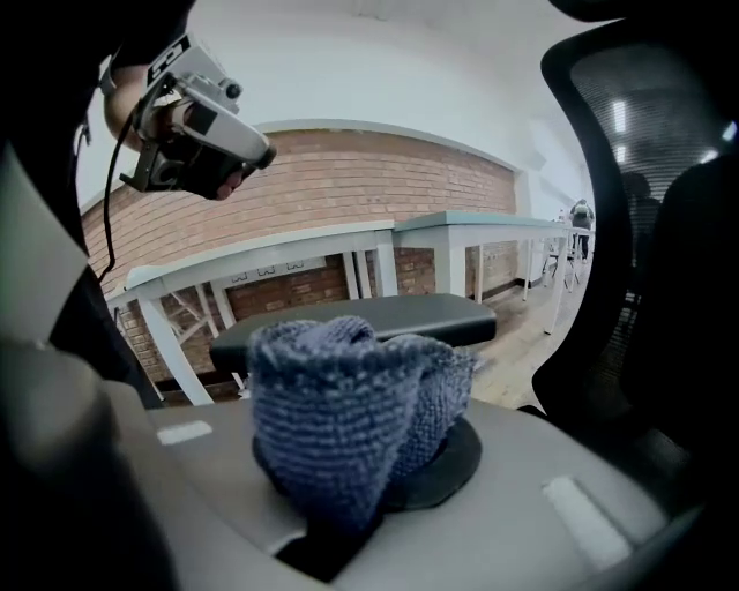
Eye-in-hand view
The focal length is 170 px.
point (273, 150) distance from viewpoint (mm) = 103
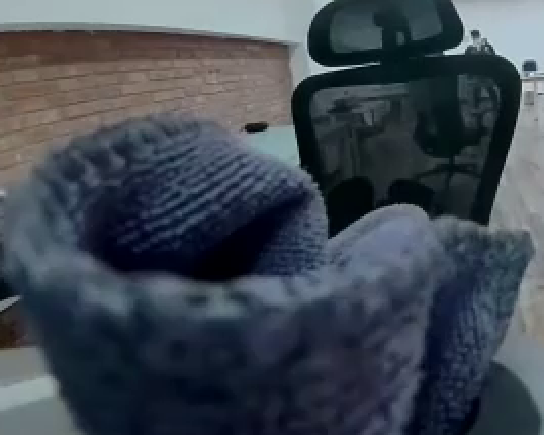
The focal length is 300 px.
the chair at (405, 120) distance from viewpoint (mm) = 540
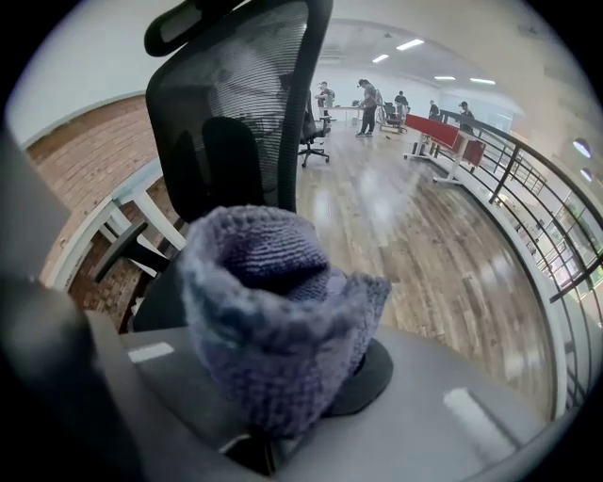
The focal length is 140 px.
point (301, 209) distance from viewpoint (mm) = 1282
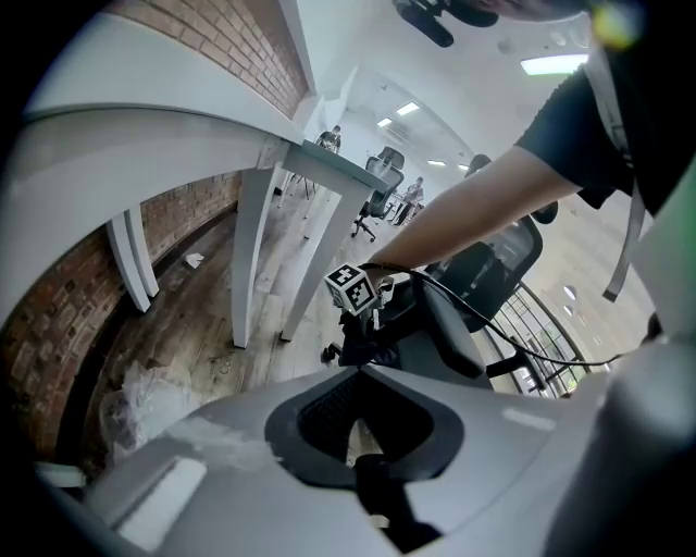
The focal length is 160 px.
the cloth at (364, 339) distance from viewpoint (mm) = 358
